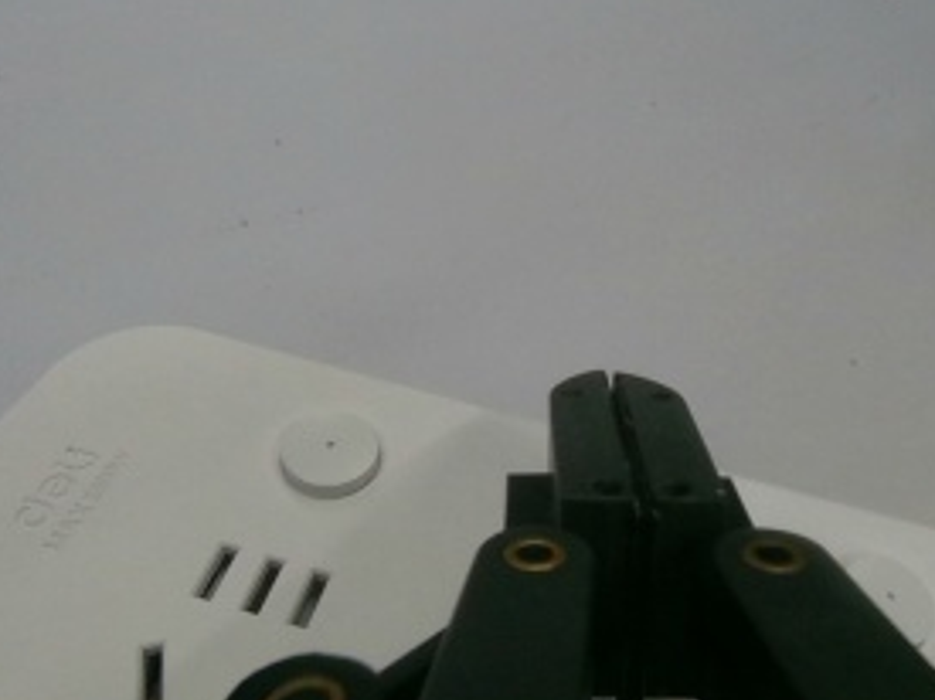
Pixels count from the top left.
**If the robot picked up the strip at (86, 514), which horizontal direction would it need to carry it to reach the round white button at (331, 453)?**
right

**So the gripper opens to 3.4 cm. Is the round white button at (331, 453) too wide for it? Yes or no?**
no

